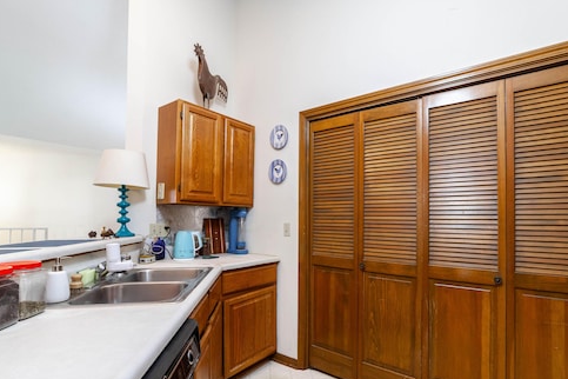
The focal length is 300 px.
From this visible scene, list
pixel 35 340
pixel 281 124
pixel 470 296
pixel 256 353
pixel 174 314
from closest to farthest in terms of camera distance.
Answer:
pixel 35 340 < pixel 174 314 < pixel 470 296 < pixel 256 353 < pixel 281 124

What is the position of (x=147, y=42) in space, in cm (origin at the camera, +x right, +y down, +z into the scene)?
(-98, -107, 241)

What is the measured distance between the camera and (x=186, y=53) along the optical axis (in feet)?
8.68

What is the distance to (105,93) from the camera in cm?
229

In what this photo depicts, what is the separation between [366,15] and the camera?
7.19 ft

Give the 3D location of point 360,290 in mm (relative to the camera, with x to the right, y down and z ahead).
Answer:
(543, 707, 1994)

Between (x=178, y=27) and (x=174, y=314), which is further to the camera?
(x=178, y=27)

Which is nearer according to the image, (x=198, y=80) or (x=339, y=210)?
(x=339, y=210)

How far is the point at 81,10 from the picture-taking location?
86.1 inches

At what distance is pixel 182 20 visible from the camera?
8.70 feet

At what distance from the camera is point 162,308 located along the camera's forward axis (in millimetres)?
1069

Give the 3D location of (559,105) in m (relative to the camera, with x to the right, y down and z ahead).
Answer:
(1.39, -0.42, 1.41)

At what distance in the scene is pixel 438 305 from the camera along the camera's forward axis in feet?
5.42

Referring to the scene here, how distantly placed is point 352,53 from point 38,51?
1966 millimetres

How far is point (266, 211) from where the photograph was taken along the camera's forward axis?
102 inches

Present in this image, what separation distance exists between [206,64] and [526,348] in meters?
2.91

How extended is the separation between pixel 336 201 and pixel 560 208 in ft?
4.22

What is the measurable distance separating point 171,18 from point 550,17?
254cm

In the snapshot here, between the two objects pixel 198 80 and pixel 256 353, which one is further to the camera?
pixel 198 80

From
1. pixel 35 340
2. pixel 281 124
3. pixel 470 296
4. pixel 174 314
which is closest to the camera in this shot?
pixel 35 340

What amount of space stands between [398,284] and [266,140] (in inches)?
62.3

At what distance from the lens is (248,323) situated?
2145 mm

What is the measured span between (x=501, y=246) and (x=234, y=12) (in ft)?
9.76
